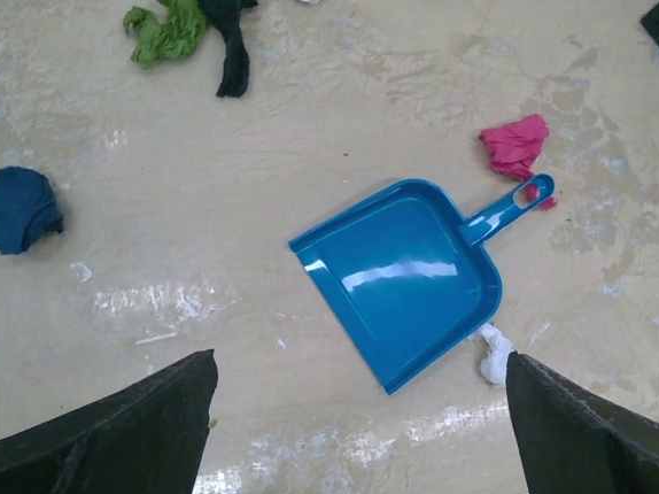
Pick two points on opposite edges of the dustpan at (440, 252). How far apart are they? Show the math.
True span ~ 18.6 cm
Edges: (338, 319), (552, 179)
Apparent span = sqrt((552 - 338)**2 + (319 - 179)**2) = 256 px
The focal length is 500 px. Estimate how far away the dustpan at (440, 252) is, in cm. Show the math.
Distance from the camera = focal length * true span / apparent span = 500 * 18.6 / 256 = 36.3 cm
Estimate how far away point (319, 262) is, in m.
0.35
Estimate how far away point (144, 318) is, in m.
0.33
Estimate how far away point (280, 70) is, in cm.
35.5
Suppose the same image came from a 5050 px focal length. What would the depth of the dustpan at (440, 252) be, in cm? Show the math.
Distance from the camera = focal length * true span / apparent span = 5050 * 18.6 / 256 = 366.9 cm
